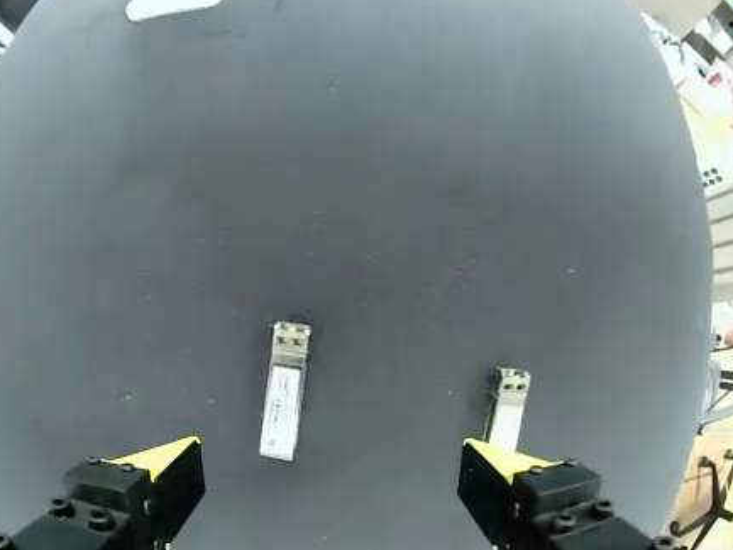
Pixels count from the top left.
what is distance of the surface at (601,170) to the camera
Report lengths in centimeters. Along the camera's viewing axis, the surface at (601,170) is 16.7 centimeters out.
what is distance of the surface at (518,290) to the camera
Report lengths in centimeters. Along the camera's viewing axis, the surface at (518,290) is 15.1 centimeters out.
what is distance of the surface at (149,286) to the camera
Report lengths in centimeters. Along the camera's viewing axis, the surface at (149,286) is 14.0 centimeters out.
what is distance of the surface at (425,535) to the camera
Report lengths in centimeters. Along the camera's viewing axis, the surface at (425,535) is 12.7 centimeters out.
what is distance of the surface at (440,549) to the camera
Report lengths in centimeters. Along the camera's viewing axis, the surface at (440,549) is 12.6 centimeters out.
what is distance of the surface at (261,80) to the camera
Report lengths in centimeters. Along the camera's viewing axis, the surface at (261,80) is 16.4 centimeters out.
